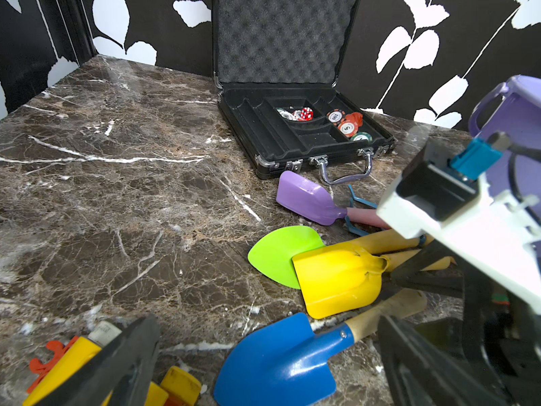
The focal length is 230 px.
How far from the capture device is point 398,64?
21.86 inches

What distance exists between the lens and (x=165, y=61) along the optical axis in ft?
1.728

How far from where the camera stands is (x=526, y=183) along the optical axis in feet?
0.899

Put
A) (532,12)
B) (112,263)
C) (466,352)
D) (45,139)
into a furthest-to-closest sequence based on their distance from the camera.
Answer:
(532,12)
(45,139)
(112,263)
(466,352)

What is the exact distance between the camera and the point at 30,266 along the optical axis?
19.8cm

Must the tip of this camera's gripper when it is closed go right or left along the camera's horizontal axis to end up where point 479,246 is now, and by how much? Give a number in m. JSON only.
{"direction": "right", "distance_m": 0.112}

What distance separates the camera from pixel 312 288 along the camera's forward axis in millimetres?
232

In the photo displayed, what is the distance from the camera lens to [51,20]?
414 millimetres

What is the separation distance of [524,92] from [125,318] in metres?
0.460

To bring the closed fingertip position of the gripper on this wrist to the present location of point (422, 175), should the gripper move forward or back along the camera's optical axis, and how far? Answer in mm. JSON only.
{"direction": "forward", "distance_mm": 25}

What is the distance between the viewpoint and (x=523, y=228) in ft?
0.425

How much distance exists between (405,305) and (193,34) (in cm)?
59.9

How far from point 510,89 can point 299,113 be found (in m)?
0.302

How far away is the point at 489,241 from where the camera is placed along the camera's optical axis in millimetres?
124

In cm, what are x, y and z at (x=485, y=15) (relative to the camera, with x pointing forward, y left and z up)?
(49.2, -46.8, 38.2)

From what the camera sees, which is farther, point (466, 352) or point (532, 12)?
point (532, 12)

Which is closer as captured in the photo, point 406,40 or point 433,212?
point 433,212

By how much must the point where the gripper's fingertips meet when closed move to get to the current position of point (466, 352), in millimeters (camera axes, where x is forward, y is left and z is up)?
(23, -101, -23)

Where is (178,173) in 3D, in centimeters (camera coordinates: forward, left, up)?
(30.8, 12.6, 3.8)

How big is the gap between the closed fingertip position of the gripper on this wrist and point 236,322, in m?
0.127

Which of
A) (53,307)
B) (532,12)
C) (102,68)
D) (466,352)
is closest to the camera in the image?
(466,352)

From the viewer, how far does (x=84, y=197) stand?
253 millimetres

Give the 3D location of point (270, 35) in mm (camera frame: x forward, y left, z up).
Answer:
(414, 0, 291)

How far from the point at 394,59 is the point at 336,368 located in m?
0.624

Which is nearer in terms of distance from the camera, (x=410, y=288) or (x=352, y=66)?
(x=410, y=288)

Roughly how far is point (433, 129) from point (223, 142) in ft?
1.873

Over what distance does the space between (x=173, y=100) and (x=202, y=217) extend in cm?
27.1
